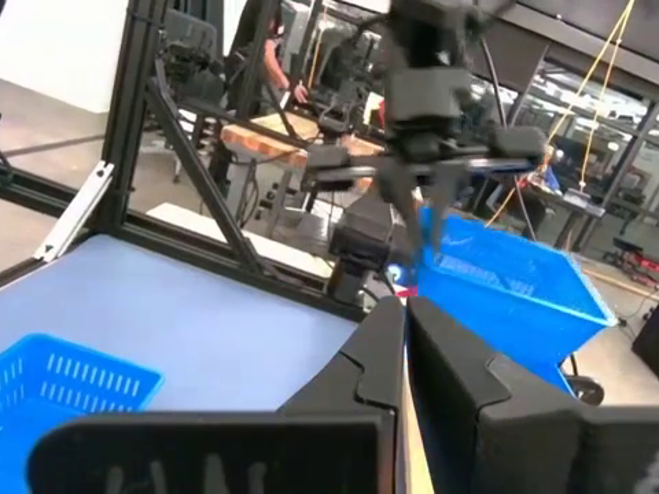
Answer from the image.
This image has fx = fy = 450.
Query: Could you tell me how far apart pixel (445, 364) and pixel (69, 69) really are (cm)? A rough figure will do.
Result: 446 centimetres
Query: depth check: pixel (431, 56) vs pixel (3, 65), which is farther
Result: Pixel (3, 65)
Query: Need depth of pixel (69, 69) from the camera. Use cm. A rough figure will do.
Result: 374 centimetres
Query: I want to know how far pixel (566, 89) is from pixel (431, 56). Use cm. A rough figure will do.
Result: 461 centimetres
